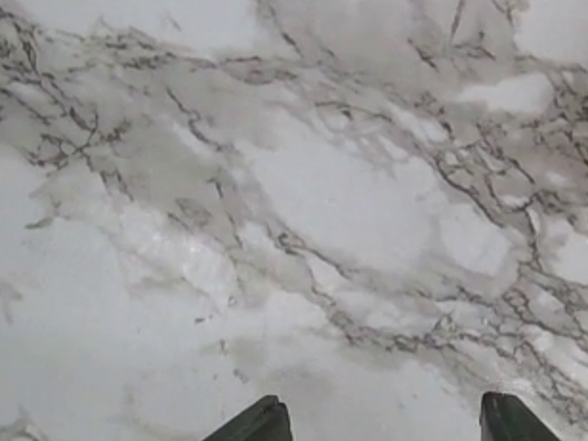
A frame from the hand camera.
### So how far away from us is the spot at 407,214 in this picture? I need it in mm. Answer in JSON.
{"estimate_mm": 297}

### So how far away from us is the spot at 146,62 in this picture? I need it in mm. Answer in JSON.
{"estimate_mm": 302}

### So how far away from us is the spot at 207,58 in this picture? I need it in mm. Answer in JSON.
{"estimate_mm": 304}

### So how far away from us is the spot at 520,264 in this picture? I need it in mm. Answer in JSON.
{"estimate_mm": 296}

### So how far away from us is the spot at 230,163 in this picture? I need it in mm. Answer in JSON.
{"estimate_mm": 298}

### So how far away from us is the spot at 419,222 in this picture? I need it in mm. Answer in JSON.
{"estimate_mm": 297}

